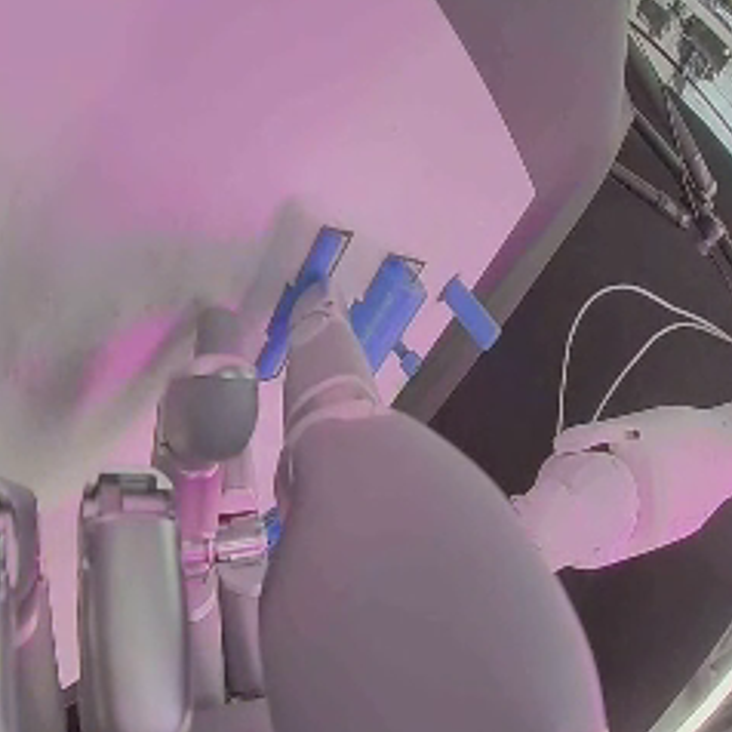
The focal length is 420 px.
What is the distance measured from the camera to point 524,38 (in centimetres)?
17.2

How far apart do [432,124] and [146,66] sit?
11.8 cm

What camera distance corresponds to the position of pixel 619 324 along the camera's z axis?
0.670 meters

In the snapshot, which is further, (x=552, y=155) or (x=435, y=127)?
(x=552, y=155)

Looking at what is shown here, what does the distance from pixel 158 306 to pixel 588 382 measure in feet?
2.424

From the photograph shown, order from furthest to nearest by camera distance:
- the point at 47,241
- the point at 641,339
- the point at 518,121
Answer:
1. the point at 641,339
2. the point at 518,121
3. the point at 47,241

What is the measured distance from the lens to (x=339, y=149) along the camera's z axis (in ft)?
0.414

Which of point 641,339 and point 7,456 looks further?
point 641,339

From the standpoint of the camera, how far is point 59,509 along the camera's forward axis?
11.2 centimetres

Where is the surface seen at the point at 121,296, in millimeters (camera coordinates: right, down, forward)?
(-60, -16, 92)

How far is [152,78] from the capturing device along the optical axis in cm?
6.8

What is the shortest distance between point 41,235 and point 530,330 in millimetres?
754

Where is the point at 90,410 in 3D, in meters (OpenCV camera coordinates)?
(-0.079, 0.008, 0.102)

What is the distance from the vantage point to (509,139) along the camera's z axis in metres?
0.226

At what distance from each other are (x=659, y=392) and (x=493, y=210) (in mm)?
578

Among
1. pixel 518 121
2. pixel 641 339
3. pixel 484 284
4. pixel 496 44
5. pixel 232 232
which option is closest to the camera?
pixel 232 232

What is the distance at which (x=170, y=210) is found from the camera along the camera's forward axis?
9.0 cm

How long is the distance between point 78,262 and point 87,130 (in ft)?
0.082

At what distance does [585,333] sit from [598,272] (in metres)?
0.090

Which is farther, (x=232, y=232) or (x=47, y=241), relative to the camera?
(x=232, y=232)

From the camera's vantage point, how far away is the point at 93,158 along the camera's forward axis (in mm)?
67

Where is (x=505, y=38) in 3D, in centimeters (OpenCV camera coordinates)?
(6.4, -11.4, 16.1)

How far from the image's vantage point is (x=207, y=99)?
3.21 inches
